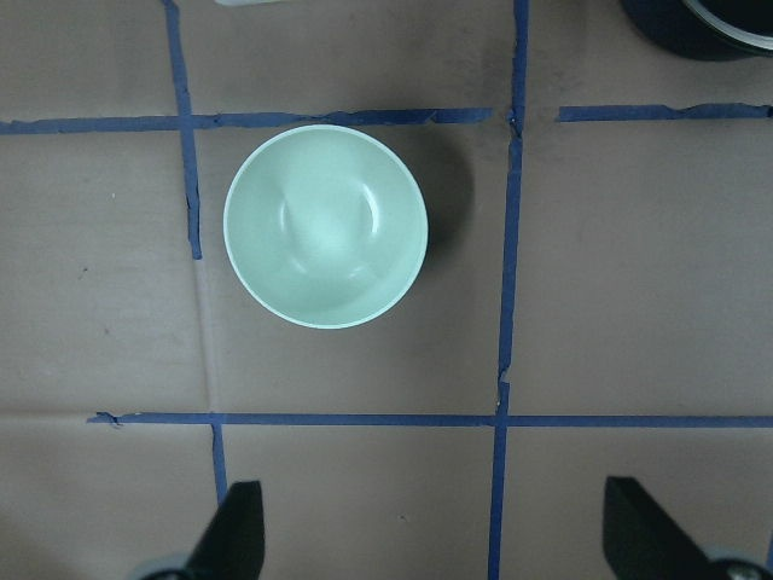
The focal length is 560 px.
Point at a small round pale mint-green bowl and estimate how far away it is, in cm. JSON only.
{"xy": [326, 214], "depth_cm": 41.2}
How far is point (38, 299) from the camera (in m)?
0.45
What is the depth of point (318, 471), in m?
0.48
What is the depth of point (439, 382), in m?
0.45
